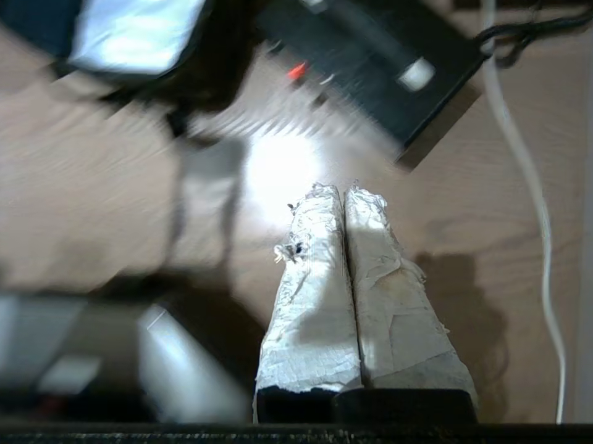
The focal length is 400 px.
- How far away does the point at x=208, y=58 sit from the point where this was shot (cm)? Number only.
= 57.3
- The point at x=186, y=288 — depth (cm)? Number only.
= 70.6
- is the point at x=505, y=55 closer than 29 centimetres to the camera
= No.
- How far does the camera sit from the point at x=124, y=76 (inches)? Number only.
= 21.4
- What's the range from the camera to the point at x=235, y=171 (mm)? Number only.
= 690
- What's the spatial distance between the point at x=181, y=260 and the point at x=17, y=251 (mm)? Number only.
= 319
